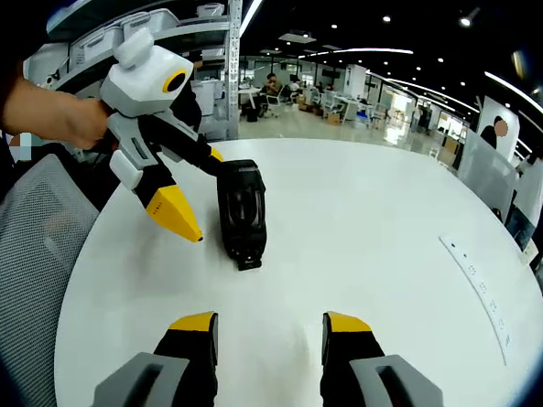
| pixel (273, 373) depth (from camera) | 107 mm |
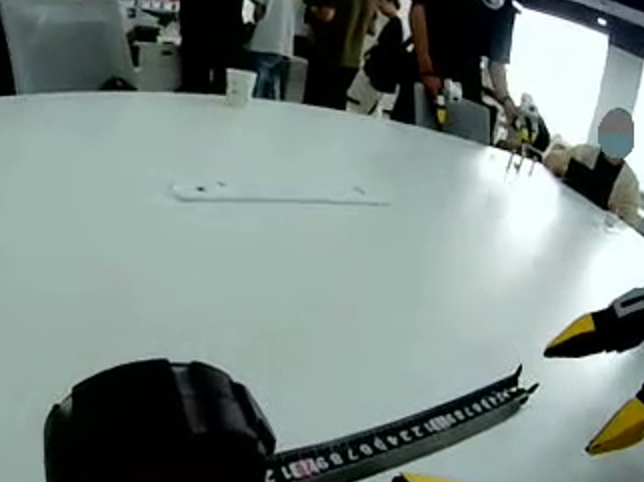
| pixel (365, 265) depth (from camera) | 428 mm |
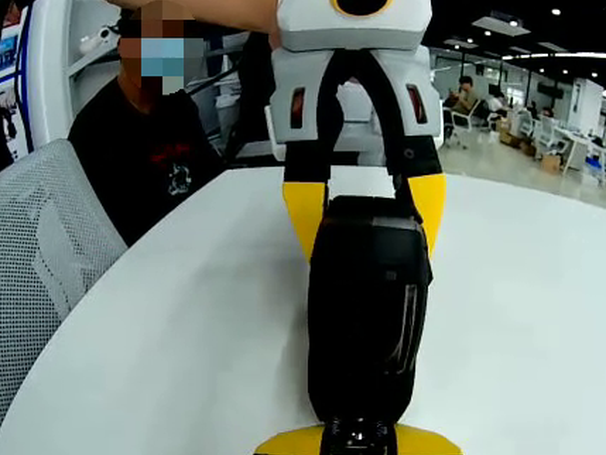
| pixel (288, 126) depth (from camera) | 152 mm |
